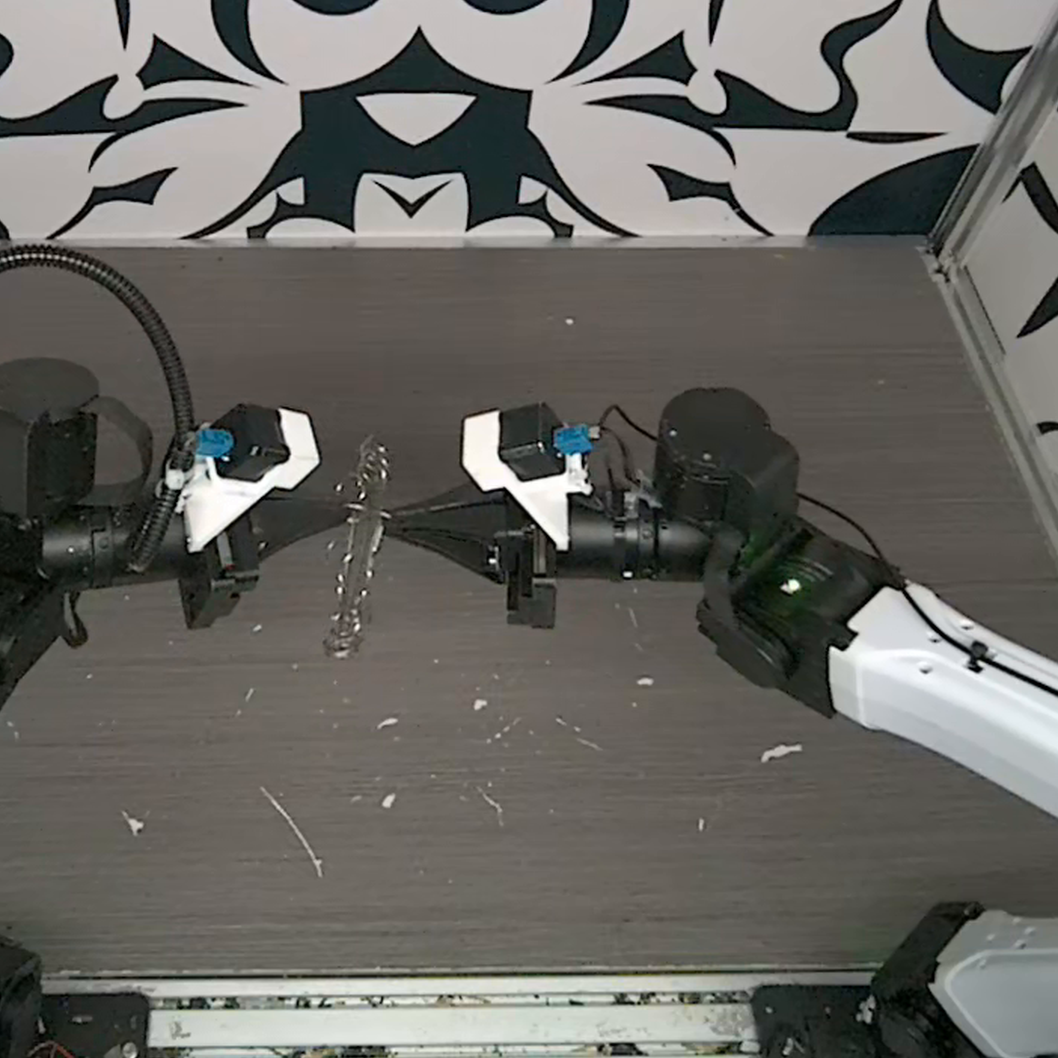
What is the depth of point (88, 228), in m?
1.262
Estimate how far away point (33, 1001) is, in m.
0.675
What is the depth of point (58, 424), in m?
0.556
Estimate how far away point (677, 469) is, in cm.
59.3
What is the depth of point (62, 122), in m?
1.144
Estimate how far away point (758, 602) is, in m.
0.595
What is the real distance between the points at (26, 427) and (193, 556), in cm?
13.2
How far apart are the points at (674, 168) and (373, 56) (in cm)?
35.4
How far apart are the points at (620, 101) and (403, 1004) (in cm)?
81.7
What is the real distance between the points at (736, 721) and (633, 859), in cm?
14.3
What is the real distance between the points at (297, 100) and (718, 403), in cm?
66.1
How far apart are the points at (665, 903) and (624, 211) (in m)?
0.694
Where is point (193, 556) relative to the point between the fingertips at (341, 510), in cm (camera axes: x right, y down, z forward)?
-7.9, 1.7, -6.6
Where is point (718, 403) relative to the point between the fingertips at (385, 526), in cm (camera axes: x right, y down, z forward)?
17.3, -7.7, -8.2
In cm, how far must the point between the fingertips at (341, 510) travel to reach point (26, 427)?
21.8
